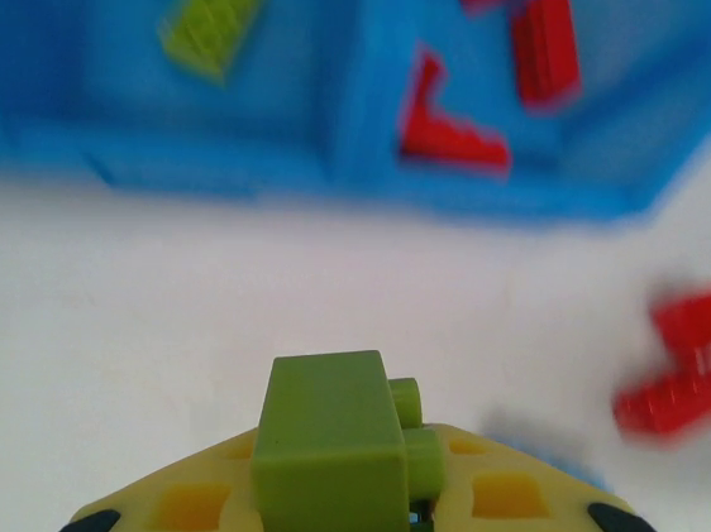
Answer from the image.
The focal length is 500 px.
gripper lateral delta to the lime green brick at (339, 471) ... left: 0.2 centimeters
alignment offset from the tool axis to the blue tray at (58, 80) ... left: 14.3 centimeters / up: 5.1 centimeters
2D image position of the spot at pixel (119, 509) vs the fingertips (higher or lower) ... lower
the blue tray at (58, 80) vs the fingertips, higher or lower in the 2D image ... higher
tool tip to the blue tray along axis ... 18.8 centimeters
